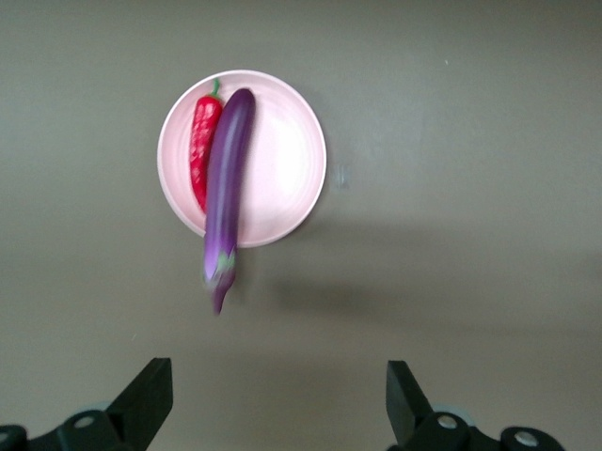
camera-to-spot at [14, 249] distance - 49.3 cm.
sensor-to-spot at [530, 343] distance - 43.2 cm.
distance from camera to the spot at [52, 396] - 52.3 cm.
the spot at [413, 343] distance from lens - 44.8 cm.
range the spot at [556, 433] to the spot at [52, 396] - 67.9 cm.
the spot at [135, 180] camera depth - 45.9 cm.
the spot at [530, 343] → the spot at [135, 180] length - 52.2 cm.
